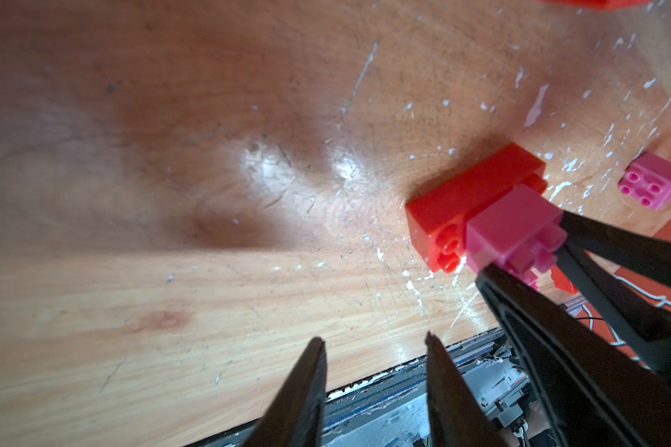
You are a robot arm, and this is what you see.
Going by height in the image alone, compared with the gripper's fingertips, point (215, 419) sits lower.
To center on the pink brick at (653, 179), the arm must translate right.
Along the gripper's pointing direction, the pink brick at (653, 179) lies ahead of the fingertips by 13.7cm.
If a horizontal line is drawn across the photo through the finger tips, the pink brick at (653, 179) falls above it.
